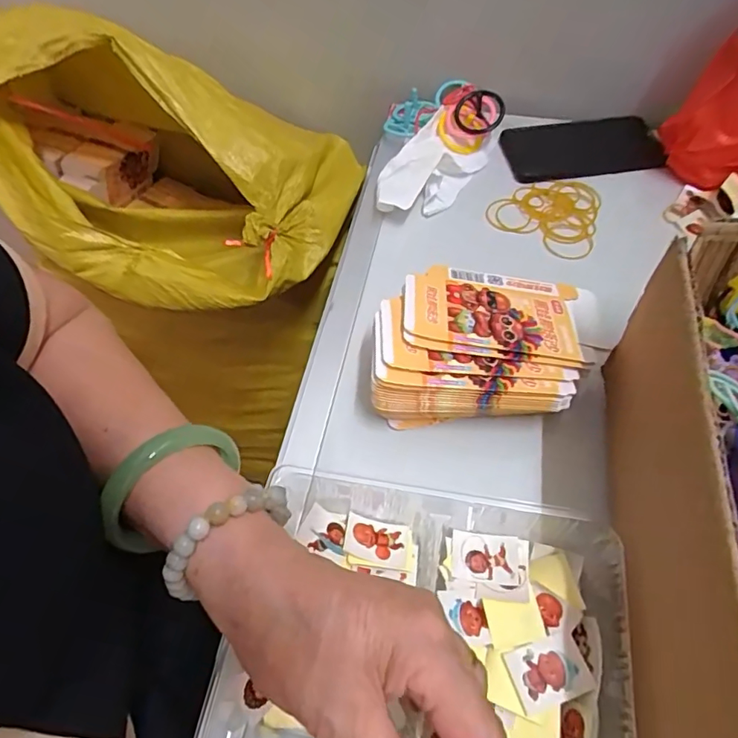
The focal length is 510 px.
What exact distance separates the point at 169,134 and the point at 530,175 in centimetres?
51.1

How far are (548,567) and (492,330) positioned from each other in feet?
0.502

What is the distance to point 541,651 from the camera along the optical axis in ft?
0.930

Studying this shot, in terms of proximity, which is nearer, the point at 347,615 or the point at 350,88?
the point at 347,615

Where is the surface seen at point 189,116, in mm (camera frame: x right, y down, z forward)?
(-166, -233, 472)

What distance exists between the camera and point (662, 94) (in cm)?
56.2

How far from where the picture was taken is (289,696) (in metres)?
0.191

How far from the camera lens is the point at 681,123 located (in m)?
0.476

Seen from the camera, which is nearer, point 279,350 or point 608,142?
point 608,142

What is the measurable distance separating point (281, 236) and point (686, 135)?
1.290ft

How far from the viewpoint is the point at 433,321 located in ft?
1.121

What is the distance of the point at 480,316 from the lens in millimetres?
351

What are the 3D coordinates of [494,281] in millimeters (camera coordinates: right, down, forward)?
(94, -66, 385)

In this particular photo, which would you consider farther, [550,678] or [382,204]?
[382,204]

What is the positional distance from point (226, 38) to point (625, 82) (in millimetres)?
448

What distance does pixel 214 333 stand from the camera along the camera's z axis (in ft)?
2.504

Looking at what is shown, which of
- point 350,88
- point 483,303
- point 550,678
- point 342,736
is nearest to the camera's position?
point 342,736

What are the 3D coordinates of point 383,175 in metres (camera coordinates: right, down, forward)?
(0.014, -0.190, 0.501)

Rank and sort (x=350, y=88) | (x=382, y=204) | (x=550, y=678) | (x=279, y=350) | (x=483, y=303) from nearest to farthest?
(x=550, y=678)
(x=483, y=303)
(x=382, y=204)
(x=350, y=88)
(x=279, y=350)

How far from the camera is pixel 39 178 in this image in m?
0.585

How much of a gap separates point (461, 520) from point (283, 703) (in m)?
0.164

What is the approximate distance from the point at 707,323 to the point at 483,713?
0.239 meters

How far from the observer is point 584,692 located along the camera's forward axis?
0.887 ft
